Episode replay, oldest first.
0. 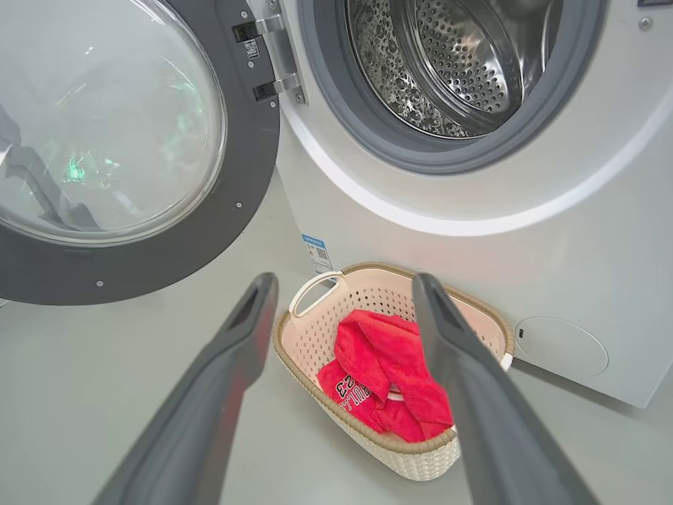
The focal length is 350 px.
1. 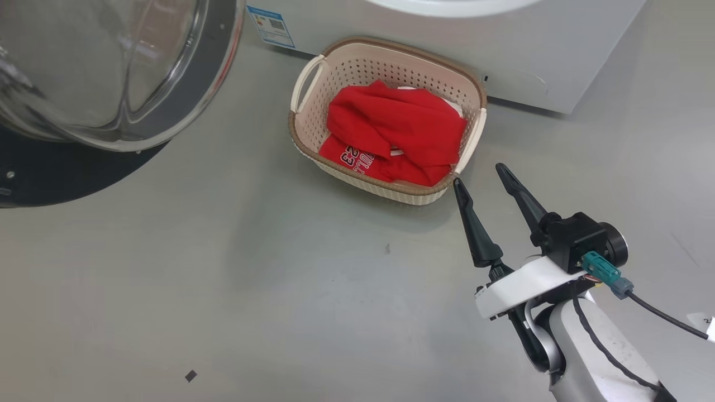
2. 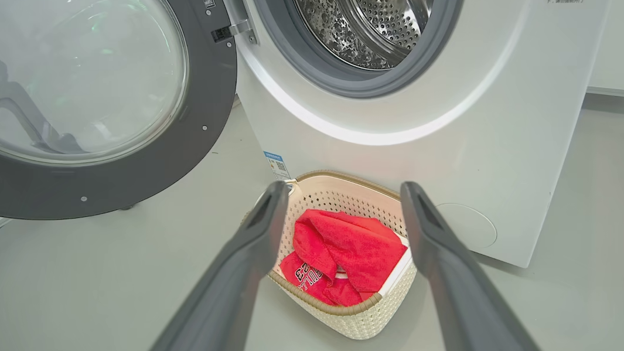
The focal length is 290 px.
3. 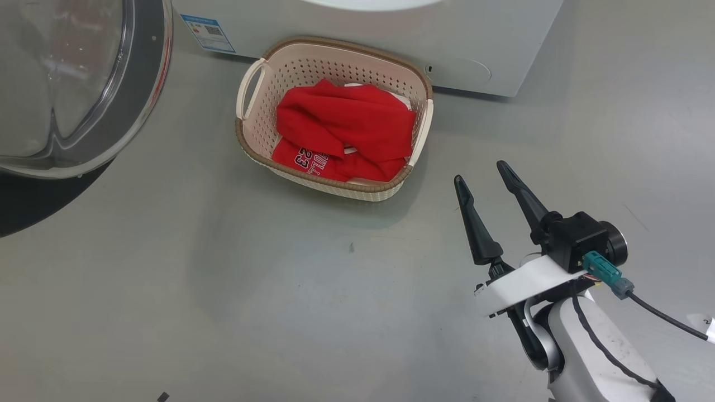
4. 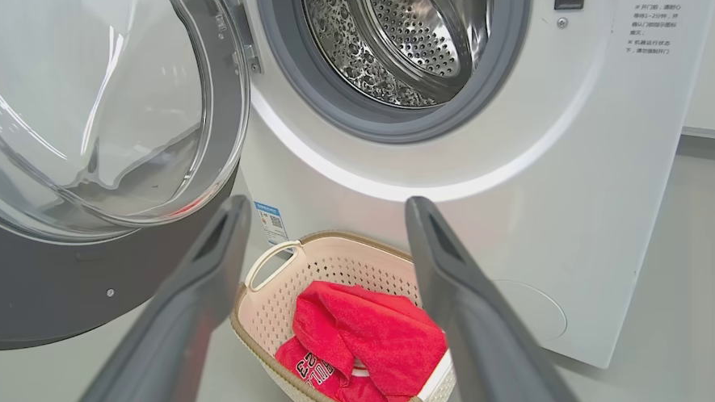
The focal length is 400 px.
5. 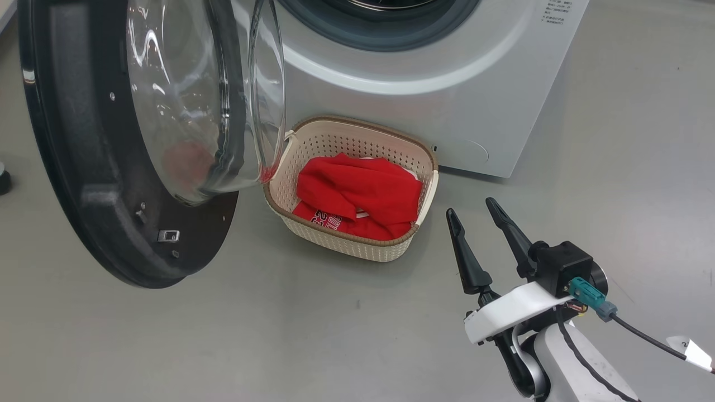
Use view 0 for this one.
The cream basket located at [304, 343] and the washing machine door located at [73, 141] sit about 38.8cm from each other.
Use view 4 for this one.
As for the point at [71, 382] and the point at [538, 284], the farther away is the point at [71, 382].
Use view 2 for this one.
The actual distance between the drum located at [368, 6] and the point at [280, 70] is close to 33.9cm.
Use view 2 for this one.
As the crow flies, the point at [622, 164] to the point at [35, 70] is 102.2cm.
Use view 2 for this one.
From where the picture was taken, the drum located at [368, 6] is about 67.9cm away.
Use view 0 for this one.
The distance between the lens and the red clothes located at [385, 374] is 48.9cm.
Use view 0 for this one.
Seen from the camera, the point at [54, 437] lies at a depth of 60.8cm.
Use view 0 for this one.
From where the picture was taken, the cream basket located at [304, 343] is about 53.8cm away.
